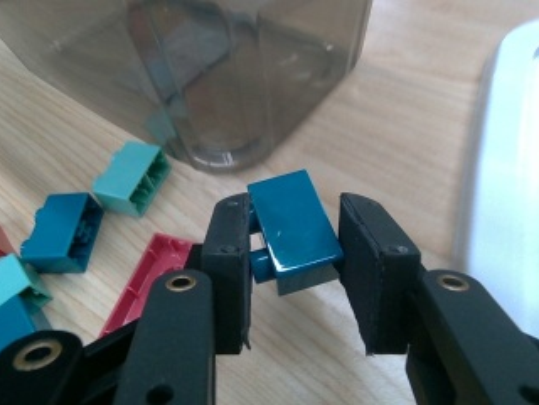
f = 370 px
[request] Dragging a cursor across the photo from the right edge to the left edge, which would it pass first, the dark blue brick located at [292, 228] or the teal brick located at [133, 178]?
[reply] The dark blue brick.
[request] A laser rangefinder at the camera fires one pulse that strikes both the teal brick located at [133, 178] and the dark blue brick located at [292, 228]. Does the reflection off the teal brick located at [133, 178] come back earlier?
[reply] No.
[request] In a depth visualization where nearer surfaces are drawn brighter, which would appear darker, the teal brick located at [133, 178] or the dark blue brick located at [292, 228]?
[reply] The teal brick.
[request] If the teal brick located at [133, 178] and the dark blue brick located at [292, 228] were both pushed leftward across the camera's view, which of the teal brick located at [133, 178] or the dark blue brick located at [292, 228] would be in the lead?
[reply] The teal brick.
